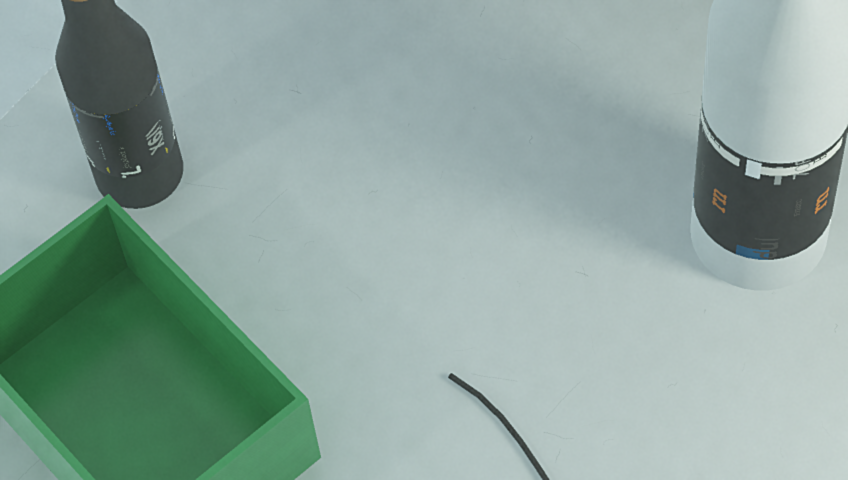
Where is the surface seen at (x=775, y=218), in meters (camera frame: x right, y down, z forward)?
(0.212, -0.013, 1.426)

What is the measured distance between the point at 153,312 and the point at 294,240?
0.103 meters

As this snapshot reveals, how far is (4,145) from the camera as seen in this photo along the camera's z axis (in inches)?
62.66

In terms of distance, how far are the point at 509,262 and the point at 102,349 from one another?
0.267m

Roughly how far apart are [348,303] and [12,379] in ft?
0.718

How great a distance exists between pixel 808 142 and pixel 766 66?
0.076 m

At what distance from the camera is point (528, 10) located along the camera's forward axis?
1.623 meters

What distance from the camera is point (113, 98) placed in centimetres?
144.7

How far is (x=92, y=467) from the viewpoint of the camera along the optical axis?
1.466 meters

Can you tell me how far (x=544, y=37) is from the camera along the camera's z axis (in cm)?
161.1

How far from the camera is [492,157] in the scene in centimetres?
156.6

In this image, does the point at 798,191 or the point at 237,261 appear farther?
the point at 237,261

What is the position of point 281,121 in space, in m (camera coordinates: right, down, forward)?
(-0.096, -0.080, 1.589)

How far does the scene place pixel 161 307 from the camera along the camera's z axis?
1.520 meters

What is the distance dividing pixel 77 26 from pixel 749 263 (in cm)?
44.0

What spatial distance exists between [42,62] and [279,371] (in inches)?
46.08

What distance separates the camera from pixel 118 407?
4.875 ft

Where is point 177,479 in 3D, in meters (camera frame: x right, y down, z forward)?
(-0.152, 0.148, 1.459)

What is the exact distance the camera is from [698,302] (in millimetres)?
1504

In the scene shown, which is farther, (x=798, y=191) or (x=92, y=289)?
(x=92, y=289)
